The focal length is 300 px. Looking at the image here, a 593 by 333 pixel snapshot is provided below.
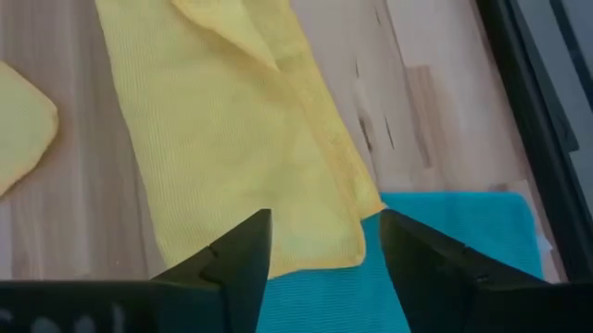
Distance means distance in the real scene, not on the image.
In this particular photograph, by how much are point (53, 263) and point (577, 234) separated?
392mm

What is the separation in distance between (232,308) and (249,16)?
246 millimetres

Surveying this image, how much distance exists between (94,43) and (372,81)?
0.722 ft

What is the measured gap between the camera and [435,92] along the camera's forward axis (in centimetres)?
26.5

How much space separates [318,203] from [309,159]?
1.38 inches

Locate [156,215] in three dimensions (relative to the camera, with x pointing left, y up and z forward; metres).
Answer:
(0.099, -0.033, 0.209)

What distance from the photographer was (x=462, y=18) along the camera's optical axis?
28.7cm

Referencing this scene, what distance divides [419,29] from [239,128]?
0.190 m

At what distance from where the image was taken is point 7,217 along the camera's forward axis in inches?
7.64

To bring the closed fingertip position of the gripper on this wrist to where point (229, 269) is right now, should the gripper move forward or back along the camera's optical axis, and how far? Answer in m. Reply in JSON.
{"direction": "back", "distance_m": 0.046}

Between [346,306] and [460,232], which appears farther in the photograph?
[460,232]

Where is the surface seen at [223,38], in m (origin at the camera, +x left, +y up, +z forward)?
(0.060, 0.106, 0.243)

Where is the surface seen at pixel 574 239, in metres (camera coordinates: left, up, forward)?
(-0.229, -0.058, 0.247)

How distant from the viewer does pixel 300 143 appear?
0.774 ft

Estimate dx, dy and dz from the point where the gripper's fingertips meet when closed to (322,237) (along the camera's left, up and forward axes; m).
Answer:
(-0.008, -0.032, 0.114)

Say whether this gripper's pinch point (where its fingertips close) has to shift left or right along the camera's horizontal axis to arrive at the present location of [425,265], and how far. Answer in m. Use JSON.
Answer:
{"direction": "right", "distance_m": 0.021}

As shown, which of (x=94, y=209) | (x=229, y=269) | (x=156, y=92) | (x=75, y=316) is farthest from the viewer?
(x=156, y=92)

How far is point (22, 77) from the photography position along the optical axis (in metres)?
0.209

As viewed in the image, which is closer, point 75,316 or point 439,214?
point 75,316

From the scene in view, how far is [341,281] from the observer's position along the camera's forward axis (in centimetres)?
21.9

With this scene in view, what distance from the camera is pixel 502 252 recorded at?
24.2 cm

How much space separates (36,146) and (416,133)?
0.924 ft

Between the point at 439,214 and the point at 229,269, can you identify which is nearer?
the point at 229,269

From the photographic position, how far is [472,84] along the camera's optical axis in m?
0.273

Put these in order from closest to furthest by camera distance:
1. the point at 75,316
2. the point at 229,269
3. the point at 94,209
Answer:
the point at 75,316, the point at 229,269, the point at 94,209

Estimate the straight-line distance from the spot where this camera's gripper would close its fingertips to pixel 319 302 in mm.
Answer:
129

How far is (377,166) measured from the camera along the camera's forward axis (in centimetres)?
24.3
